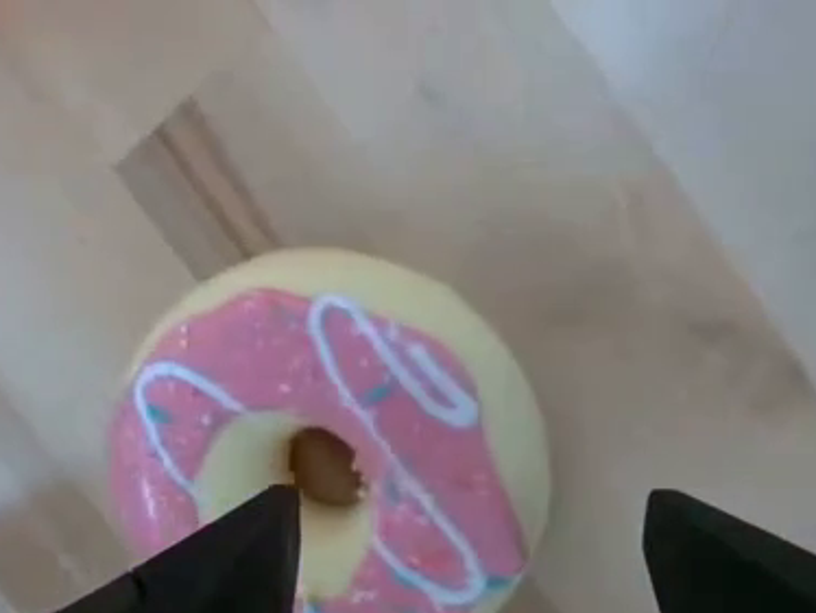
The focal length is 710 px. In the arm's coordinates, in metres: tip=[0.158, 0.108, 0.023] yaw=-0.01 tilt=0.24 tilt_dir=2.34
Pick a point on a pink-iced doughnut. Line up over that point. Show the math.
Pink-iced doughnut: pixel (326, 461)
Where the gripper would land: (480, 501)
Error right in the picture ≈ -0.031 m
Error up in the picture ≈ 0.001 m
Picture right, in the arm's axes = (cos(yaw), sin(yaw)) = (cos(-0.01), sin(-0.01)) = (1.000, -0.010)
Picture up, in the arm's axes = (-sin(yaw), cos(yaw)) = (0.010, 1.000)
Move = error right · picture right + error up · picture up = -0.031 · (1.000, -0.010) + 0.001 · (0.010, 1.000) = (-0.031, 0.001) m
Target = tip + move = (0.158, 0.108) + (-0.031, 0.001) = (0.127, 0.109) m
Length of the move = √((-0.031)² + 0.001²) = 0.031 m
Already lined up (within 0.02 m)? 0.031 ≥ 0.02, so no
